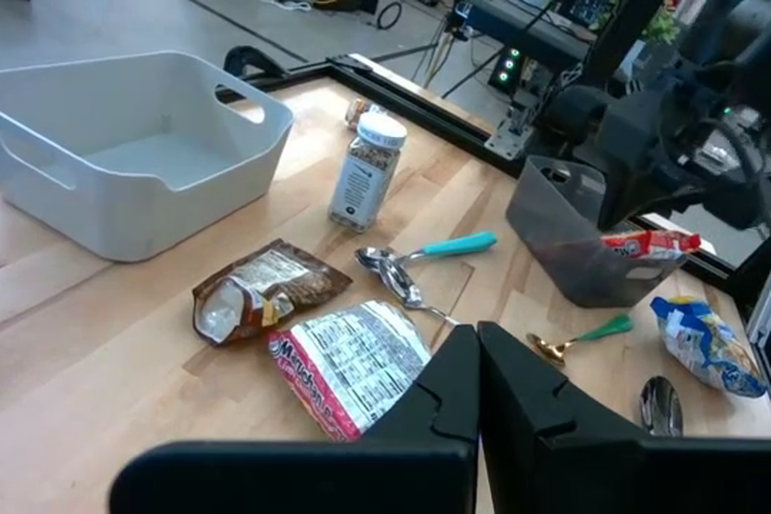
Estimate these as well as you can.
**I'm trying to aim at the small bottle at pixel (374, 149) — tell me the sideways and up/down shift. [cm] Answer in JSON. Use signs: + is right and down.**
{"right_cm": -6.1, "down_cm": -0.9}

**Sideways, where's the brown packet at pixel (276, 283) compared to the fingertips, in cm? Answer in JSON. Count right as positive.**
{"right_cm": -12.8}

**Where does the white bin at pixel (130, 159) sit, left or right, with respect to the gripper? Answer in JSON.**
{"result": "left"}

